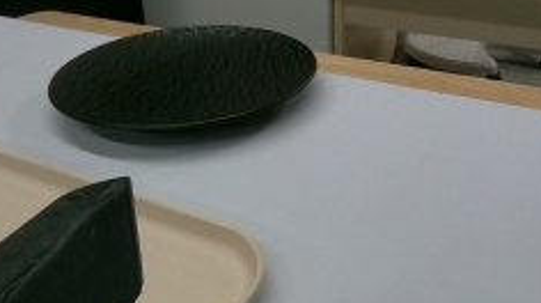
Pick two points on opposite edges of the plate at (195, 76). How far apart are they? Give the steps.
Physical span ≈ 20.1 cm
Opposite edges: (48, 89), (315, 67)
Apparent span = √((315 − 48)² + (89 − 67)²) = 268 px
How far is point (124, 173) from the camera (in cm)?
31.3
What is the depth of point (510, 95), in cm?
44.7
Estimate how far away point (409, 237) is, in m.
0.258
